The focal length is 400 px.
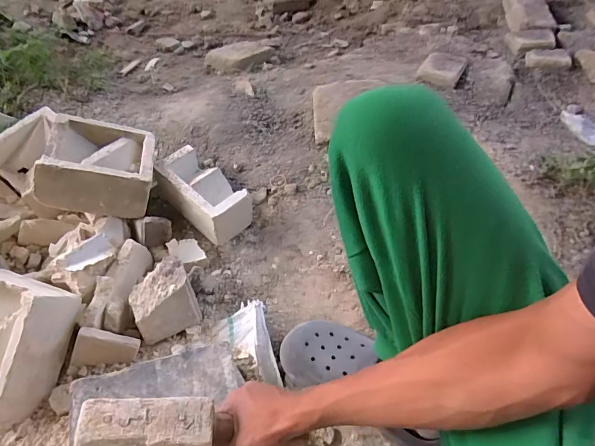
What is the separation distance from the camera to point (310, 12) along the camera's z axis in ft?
5.694

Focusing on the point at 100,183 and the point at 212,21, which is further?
the point at 212,21

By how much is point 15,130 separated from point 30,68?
1.089ft

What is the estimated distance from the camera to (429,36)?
125.6cm

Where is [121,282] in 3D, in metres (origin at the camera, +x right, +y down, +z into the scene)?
(-0.310, 0.106, 0.693)

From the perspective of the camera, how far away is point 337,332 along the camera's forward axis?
2.142 feet

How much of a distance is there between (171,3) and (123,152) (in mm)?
1311

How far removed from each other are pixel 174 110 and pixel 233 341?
672 millimetres

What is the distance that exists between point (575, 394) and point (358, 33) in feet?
4.899

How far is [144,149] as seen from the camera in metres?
0.810

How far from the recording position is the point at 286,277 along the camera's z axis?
2.593 feet

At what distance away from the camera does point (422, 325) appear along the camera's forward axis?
1.301ft

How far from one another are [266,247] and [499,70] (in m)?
0.781

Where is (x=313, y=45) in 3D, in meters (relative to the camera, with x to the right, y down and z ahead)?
(0.058, -0.692, 1.581)

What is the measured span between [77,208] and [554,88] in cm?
117.3

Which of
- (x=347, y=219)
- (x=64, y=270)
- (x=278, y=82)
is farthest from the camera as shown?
(x=278, y=82)

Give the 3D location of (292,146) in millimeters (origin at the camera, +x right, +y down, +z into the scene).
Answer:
(-13, -186, 977)

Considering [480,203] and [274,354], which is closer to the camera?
[480,203]

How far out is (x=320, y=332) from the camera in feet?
2.127

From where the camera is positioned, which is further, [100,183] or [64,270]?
[100,183]

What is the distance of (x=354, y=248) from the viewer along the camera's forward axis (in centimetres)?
40.8

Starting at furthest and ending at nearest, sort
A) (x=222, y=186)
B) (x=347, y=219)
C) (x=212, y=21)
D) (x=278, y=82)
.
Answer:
(x=212, y=21) > (x=278, y=82) > (x=222, y=186) > (x=347, y=219)

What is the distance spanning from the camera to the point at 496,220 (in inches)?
14.08
